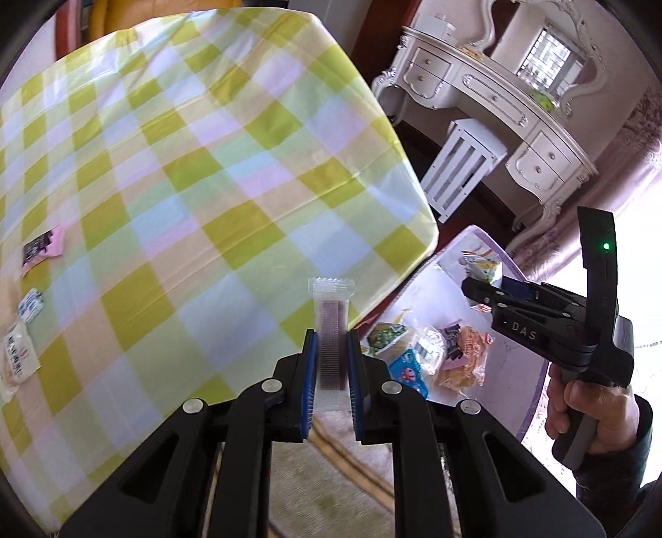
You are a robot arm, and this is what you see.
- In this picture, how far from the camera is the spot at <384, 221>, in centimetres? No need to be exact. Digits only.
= 26
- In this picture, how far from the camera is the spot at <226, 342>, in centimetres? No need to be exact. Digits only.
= 17
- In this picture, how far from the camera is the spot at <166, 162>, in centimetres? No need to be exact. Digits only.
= 23
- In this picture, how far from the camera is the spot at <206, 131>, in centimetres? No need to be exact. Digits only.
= 26
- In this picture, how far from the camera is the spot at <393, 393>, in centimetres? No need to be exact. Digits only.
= 7
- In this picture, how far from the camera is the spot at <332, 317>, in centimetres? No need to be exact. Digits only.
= 12
